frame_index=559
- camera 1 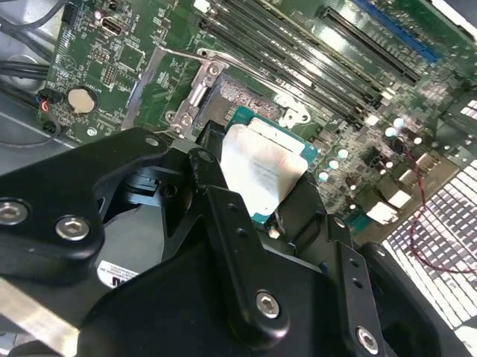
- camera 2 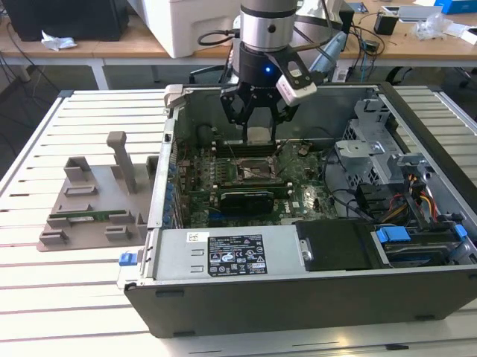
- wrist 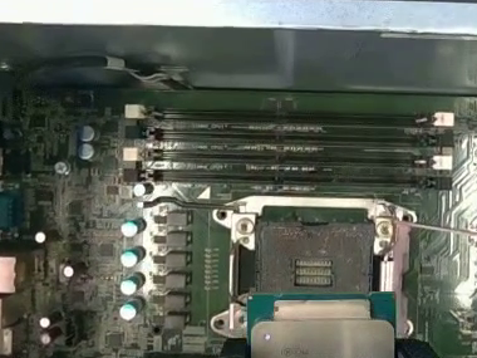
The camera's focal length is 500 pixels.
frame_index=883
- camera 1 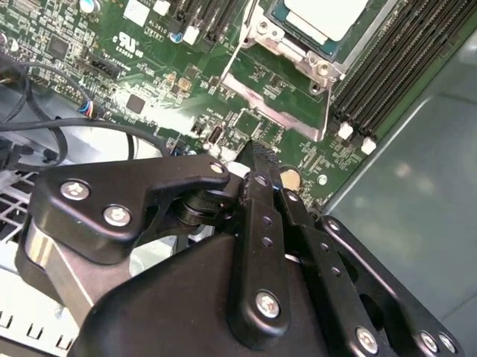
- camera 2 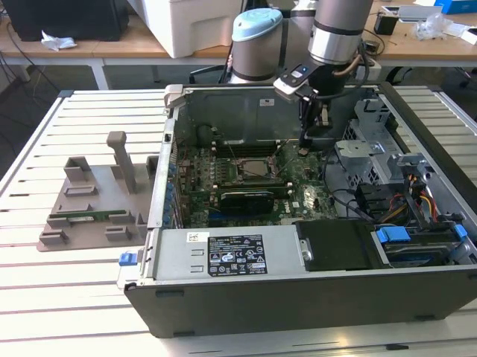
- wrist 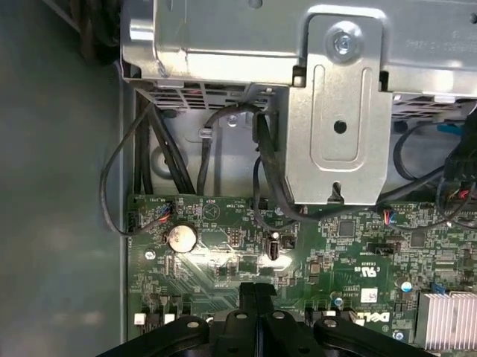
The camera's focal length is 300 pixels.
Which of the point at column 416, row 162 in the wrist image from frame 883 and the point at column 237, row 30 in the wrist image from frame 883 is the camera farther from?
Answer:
The point at column 416, row 162 in the wrist image from frame 883.
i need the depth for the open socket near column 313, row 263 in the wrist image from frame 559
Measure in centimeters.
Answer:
24.9 cm.
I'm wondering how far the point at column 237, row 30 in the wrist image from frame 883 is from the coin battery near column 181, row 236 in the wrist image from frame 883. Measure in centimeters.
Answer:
14.1 cm.
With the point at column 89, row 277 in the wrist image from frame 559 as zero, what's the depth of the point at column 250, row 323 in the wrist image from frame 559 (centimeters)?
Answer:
-11.6 cm.
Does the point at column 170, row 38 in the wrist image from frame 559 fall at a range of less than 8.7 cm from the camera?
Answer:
No.
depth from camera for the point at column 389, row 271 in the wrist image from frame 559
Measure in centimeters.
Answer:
24.1 cm.
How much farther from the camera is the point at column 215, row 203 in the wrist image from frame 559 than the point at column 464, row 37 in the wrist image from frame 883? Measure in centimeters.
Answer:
12.1 cm.
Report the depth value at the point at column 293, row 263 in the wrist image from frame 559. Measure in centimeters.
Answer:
25.1 cm.
